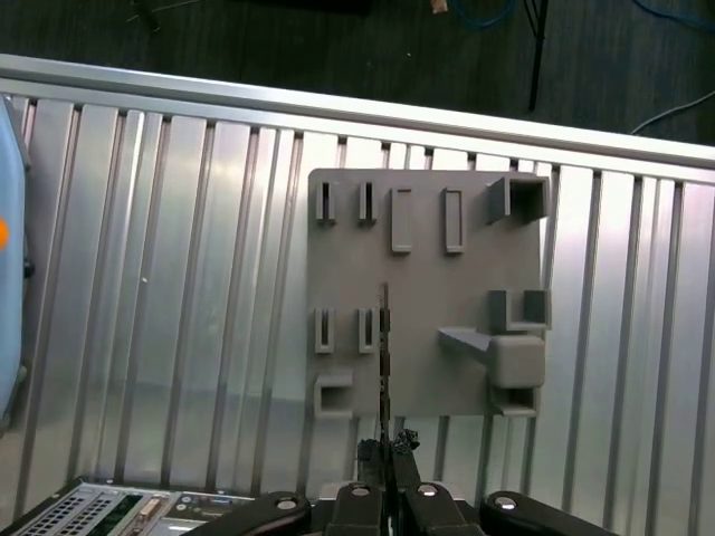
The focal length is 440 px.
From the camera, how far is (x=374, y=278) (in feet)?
1.269

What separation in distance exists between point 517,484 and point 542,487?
22 millimetres

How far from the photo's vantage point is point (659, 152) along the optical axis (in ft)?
1.341

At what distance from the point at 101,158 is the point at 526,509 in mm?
418

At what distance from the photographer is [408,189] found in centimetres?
37.9

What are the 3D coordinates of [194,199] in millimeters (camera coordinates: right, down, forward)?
(-142, -66, 388)

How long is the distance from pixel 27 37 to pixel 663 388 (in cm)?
161.7

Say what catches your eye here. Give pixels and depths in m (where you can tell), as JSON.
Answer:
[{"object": "ram", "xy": [384, 359]}, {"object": "holder plate", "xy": [430, 240], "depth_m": 0.389}]

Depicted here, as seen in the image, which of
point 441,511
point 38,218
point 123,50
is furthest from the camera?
point 123,50

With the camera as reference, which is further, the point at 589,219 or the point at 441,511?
the point at 589,219

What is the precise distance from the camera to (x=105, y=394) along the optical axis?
1.242 ft

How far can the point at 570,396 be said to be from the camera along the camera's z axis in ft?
1.299

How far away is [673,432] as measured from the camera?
1.306 ft

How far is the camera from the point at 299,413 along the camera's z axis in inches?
15.21

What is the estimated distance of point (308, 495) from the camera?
38.4 cm

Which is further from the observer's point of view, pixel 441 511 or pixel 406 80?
pixel 406 80

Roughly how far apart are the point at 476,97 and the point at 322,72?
43.3 centimetres

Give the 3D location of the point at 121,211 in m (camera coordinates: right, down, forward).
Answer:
(-0.205, -0.055, 0.385)
